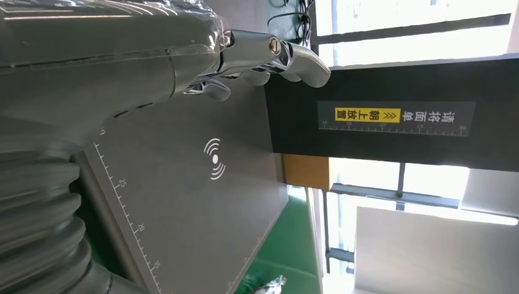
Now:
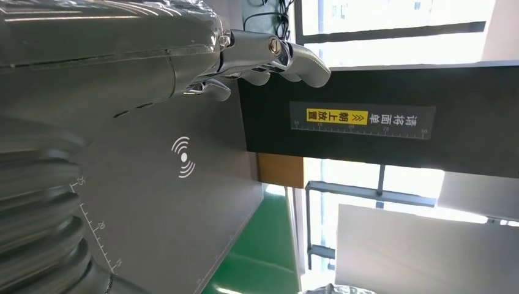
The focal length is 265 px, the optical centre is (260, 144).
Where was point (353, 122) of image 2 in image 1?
[385, 120]
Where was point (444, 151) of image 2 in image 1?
[484, 148]
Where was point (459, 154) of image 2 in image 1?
[503, 151]
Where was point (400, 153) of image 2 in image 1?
[436, 151]
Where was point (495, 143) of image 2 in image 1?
out of view
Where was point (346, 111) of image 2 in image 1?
[377, 109]
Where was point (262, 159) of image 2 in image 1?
[287, 160]
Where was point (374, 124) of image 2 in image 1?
[408, 122]
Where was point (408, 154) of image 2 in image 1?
[444, 151]
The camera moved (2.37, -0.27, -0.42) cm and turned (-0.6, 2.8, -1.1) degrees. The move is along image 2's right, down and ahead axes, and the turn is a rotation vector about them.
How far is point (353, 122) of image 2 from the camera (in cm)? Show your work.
Match in image 1: (385, 120)
Lens distortion: small
Corrected for the turn = (385, 120) rotated by (0.6, -2.8, 1.1) degrees = (370, 120)
Shift in x = 370 - 353 = 17 px
Pixels from centre = 370 - 260 = 110 px
Depth = (focal length · move right - pixels from centre · move ahead) / shift = (265 · 2.37 - 110 · (-0.42)) / 17 = (628.05 - (-46.2)) / 17 = 674.25 / 17 = 39.7 cm
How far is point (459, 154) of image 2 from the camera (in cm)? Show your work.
Match in image 1: (503, 151)
Lens distortion: small
Corrected for the turn = (503, 151) rotated by (0.6, -2.8, 1.1) degrees = (480, 152)
Shift in x = 480 - 459 = 21 px
Pixels from centre = 480 - 260 = 220 px
Depth = (focal length · move right - pixels from centre · move ahead) / shift = (265 · 2.37 - 220 · (-0.42)) / 21 = (628.05 - (-92.4)) / 21 = 720.45 / 21 = 34.3 cm
